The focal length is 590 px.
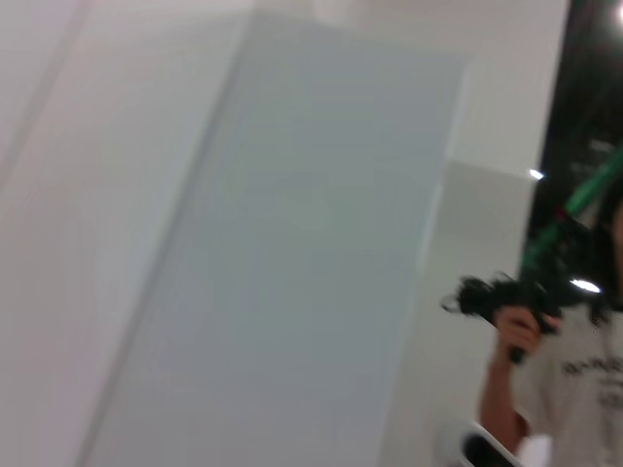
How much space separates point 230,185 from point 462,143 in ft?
4.55

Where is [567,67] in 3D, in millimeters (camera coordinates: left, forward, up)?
(-1849, 4229, 1193)

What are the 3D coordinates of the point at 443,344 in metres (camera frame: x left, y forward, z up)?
(-0.442, 1.904, -0.349)

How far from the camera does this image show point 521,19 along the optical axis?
227.1 cm

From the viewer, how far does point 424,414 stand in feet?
6.04

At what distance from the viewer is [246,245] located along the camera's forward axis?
91.0 cm

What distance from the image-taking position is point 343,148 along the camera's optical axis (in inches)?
37.60

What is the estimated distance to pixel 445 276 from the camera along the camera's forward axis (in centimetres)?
197.1

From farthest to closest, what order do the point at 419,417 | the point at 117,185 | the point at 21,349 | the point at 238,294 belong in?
1. the point at 419,417
2. the point at 238,294
3. the point at 117,185
4. the point at 21,349

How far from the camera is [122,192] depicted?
2.471 ft

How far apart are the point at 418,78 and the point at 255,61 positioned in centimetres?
27.4

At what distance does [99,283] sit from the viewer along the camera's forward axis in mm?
760

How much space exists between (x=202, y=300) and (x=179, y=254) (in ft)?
0.27

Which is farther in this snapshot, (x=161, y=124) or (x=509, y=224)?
(x=509, y=224)

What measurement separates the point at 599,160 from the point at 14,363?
4817 millimetres

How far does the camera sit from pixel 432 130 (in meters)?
0.96

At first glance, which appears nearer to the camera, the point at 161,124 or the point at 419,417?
the point at 161,124

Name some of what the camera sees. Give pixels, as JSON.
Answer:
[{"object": "person", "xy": [545, 370]}]
